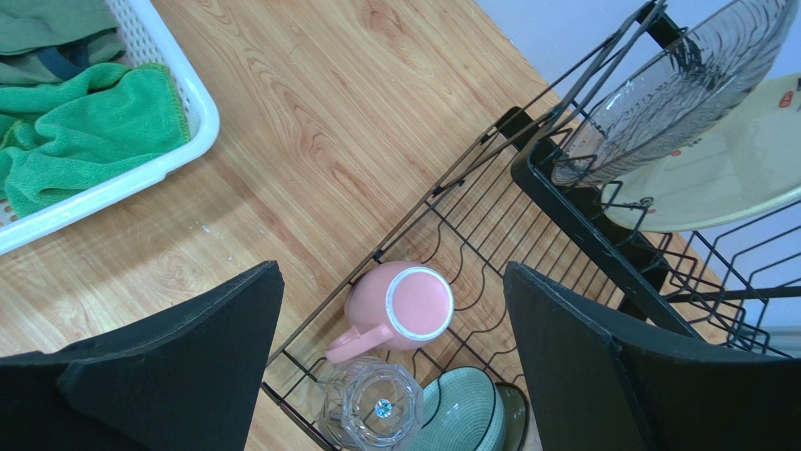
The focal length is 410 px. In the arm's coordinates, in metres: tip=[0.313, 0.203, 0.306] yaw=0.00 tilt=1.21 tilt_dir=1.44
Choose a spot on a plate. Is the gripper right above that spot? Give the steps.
Plate: at (724, 179)
Going straight down, the gripper lands at: (304, 321)
Error right in the picture ≈ 0.218 m
Error up in the picture ≈ 0.072 m
Picture right, in the arm's axes = (cos(yaw), sin(yaw)) = (cos(0.00), sin(0.00)) = (1.000, 0.000)
Picture up, in the arm's axes = (-sin(yaw), cos(yaw)) = (0.000, 1.000)
Move = error right * picture right + error up * picture up = 0.218 * (1.000, 0.000) + 0.072 * (0.000, 1.000) = (0.218, 0.072) m
Target = tip + move = (0.313, 0.203) + (0.218, 0.072) = (0.531, 0.275) m
Length of the move = sqrt(0.218^2 + 0.072^2) = 0.230 m
Lined up (within 0.02 m)? 0.230 >= 0.02, so no
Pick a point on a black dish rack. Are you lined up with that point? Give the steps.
Black dish rack: at (493, 218)
Going straight down, the gripper lands at: (304, 321)
Error right in the picture ≈ 0.224 m
Error up in the picture ≈ 0.131 m
Picture right, in the arm's axes = (cos(yaw), sin(yaw)) = (cos(0.00), sin(0.00)) = (1.000, 0.000)
Picture up, in the arm's axes = (-sin(yaw), cos(yaw)) = (0.000, 1.000)
Move = error right * picture right + error up * picture up = 0.224 * (1.000, 0.000) + 0.131 * (0.000, 1.000) = (0.224, 0.131) m
Target = tip + move = (0.313, 0.203) + (0.224, 0.131) = (0.537, 0.334) m
Length of the move = sqrt(0.224^2 + 0.131^2) = 0.259 m
Lined up (within 0.02 m)? 0.259 >= 0.02, so no
